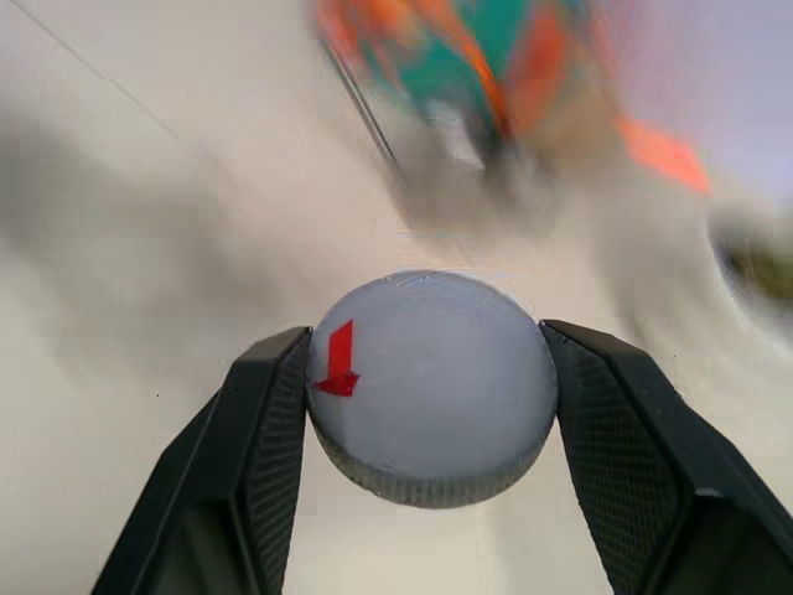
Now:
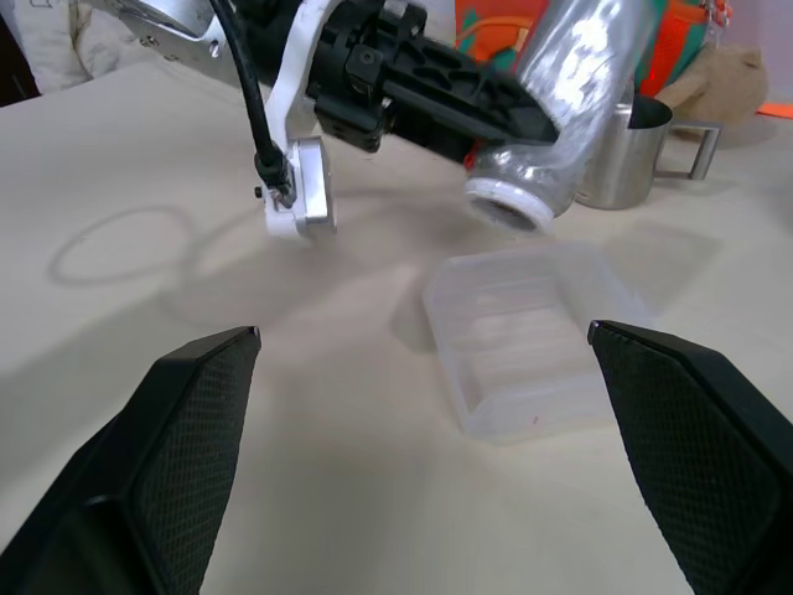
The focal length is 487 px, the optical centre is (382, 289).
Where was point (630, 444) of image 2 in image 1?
on the gripper
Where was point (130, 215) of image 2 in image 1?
out of view
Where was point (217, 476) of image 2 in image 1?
on the gripper
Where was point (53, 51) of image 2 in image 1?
out of view
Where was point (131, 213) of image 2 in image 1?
out of view
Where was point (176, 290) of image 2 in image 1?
out of view
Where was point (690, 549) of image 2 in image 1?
on the gripper
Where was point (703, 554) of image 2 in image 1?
on the gripper
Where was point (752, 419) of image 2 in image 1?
on the gripper
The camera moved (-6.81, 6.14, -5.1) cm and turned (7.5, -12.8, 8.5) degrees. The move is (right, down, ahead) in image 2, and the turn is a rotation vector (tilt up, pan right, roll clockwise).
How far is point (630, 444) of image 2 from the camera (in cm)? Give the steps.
Same point in image 1: it moves with the camera, so can't triangulate
Estimated depth ≈ 8.7 cm
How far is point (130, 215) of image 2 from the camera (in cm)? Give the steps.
Same point in image 1: out of view, so can't triangulate
Estimated depth ≈ 40.4 cm
